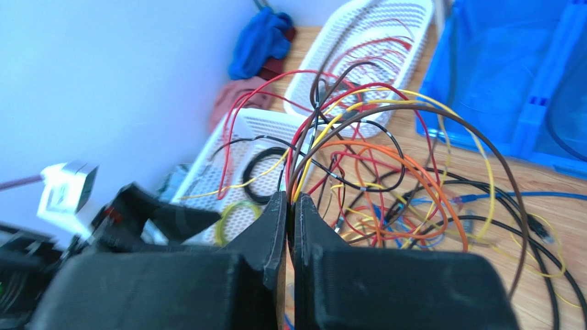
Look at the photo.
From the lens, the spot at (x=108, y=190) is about 724 mm away.
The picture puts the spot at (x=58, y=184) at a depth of 274 mm.
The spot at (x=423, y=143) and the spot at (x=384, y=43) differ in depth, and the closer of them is the spot at (x=423, y=143).
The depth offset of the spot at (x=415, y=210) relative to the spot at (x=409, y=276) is 467 mm.
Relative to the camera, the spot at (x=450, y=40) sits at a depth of 471 mm.
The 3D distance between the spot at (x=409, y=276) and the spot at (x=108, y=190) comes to 833 mm.
